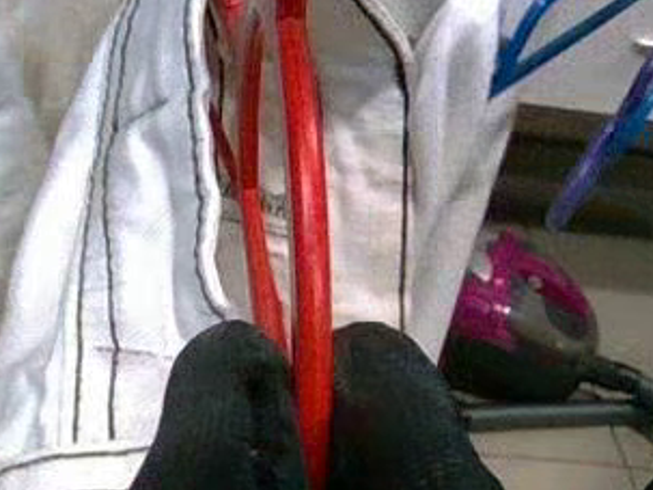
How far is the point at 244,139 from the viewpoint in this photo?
149mm

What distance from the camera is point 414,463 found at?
0.229ft

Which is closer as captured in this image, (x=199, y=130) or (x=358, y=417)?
(x=358, y=417)

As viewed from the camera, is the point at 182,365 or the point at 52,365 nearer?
the point at 182,365

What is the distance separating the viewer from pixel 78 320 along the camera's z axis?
5.29 inches

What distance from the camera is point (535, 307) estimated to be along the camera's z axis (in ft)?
3.942

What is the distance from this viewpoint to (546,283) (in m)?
1.227

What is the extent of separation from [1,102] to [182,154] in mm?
238

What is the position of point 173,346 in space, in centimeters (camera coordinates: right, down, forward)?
(-2.4, 1.5, 13.2)

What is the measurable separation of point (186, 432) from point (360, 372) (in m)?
0.020

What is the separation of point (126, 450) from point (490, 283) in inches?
43.17

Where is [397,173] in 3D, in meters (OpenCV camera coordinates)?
(0.012, -0.013, 0.157)

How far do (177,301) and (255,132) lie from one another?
0.111ft

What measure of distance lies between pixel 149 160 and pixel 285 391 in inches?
2.87

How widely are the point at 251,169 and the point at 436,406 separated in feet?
0.262

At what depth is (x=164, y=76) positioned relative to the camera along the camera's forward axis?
0.469 ft

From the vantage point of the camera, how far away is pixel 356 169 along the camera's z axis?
6.17 inches

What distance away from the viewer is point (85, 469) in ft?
0.407

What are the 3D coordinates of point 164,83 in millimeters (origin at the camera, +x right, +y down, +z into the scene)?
(-27, -27, 143)

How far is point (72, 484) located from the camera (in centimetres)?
12.3
